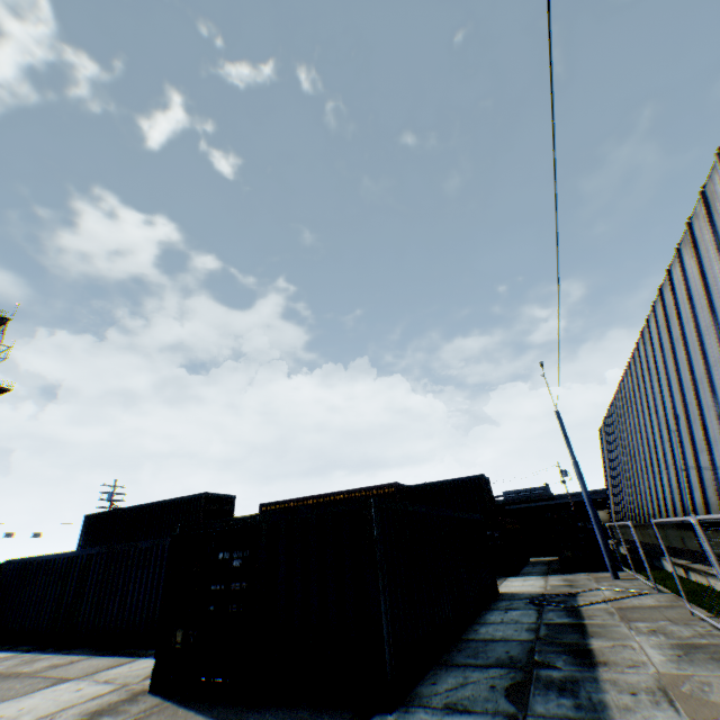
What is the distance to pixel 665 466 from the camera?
17125 millimetres

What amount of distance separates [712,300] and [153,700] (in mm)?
17700

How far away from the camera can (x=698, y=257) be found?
12141mm

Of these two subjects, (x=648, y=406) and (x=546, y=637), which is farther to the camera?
(x=648, y=406)

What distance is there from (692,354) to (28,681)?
2217 centimetres

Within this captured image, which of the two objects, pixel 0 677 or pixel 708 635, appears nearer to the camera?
pixel 708 635

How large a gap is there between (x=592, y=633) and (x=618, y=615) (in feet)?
7.04

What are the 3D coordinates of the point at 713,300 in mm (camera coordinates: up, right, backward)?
(1853, 11103, -11297)

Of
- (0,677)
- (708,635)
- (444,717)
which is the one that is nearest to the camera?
(444,717)

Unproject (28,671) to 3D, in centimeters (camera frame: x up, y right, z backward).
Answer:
(-831, -885, -962)

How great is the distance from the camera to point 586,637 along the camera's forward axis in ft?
26.2

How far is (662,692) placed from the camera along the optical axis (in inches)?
203

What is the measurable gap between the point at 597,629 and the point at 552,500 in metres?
56.5

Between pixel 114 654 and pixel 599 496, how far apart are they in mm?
61410

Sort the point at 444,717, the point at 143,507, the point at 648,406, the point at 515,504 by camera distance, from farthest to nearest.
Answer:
the point at 515,504
the point at 143,507
the point at 648,406
the point at 444,717

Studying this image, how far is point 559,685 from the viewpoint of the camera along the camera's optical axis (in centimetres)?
568

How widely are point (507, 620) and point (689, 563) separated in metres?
10.1

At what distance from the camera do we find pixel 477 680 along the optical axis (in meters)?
6.20

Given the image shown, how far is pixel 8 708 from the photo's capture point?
22.9 feet

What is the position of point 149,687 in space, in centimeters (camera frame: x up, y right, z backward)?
(-673, -433, -739)

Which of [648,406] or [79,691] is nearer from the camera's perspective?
[79,691]

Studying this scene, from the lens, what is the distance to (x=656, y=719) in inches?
176

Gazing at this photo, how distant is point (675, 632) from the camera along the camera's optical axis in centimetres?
773
